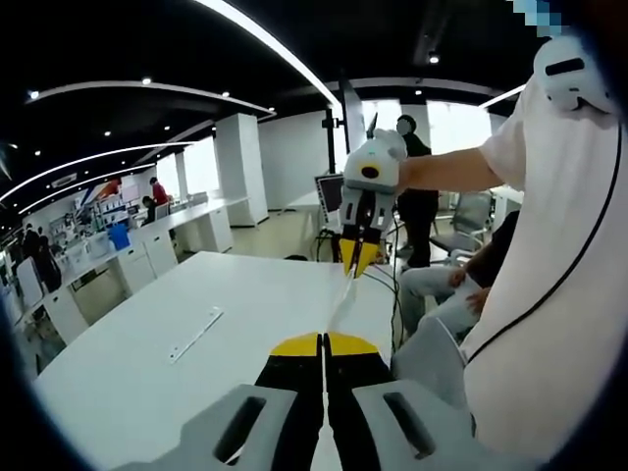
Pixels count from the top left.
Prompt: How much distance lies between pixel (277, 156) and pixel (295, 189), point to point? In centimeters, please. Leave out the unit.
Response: 101.9

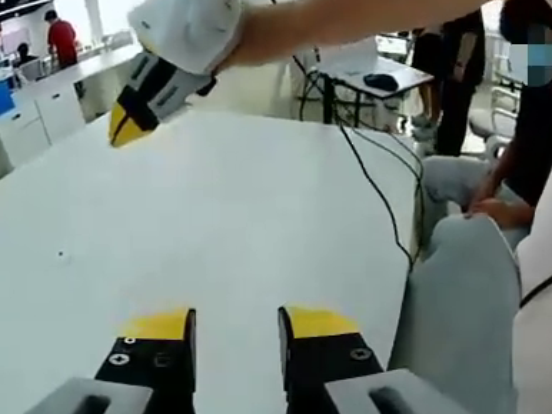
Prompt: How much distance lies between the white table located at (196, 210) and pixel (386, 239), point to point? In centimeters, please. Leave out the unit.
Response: 37.4

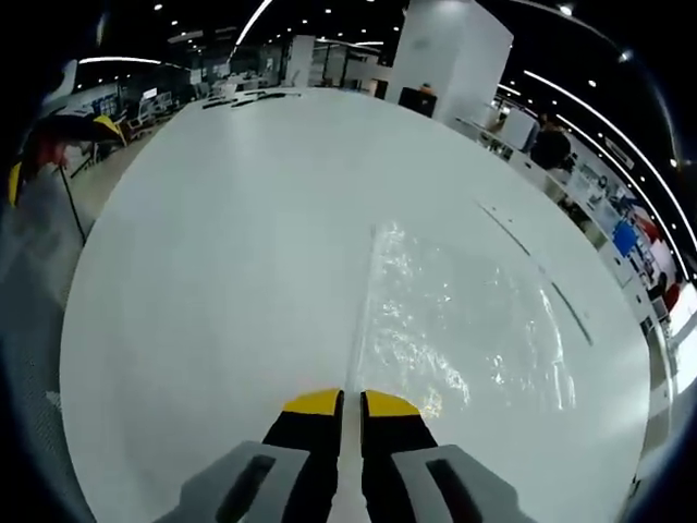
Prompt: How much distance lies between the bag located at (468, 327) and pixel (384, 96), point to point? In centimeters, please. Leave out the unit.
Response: 364.4

